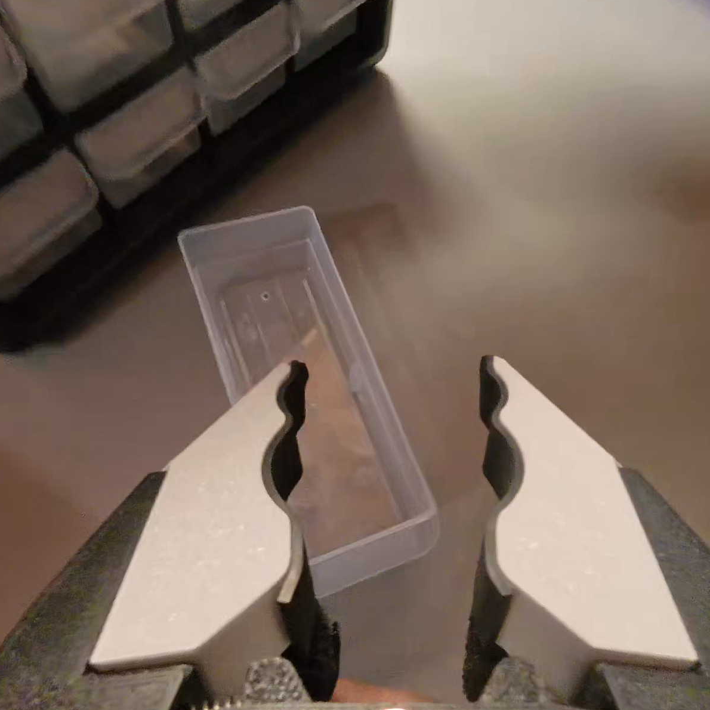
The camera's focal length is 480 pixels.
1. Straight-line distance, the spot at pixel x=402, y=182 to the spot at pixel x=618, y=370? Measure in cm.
15.5 centimeters.
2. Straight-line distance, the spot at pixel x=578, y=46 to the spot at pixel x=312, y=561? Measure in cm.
37.3 centimeters.
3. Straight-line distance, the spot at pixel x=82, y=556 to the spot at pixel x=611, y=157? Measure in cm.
34.0 centimeters.
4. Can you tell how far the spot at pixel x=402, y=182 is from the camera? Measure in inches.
11.1 inches.
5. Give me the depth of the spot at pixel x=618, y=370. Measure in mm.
235 millimeters.
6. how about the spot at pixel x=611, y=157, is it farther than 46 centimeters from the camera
No.
